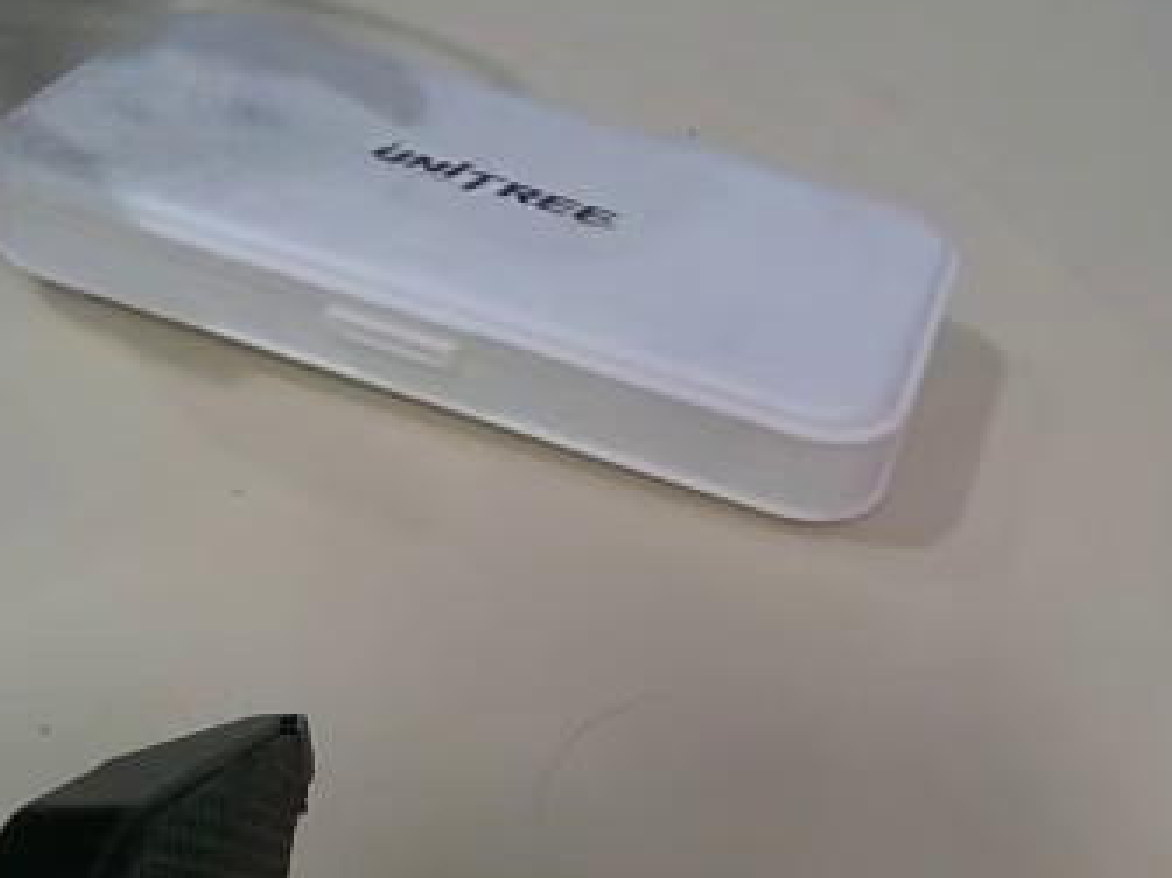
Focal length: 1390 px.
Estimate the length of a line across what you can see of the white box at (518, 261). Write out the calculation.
Real size ≈ 17.9 cm
Edges: (26, 105), (917, 387)
Size in pixels = √((917 - 26)² + (387 - 105)²) = 935 px
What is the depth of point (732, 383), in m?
0.239
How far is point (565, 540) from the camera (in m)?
0.262
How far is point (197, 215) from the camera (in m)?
0.249
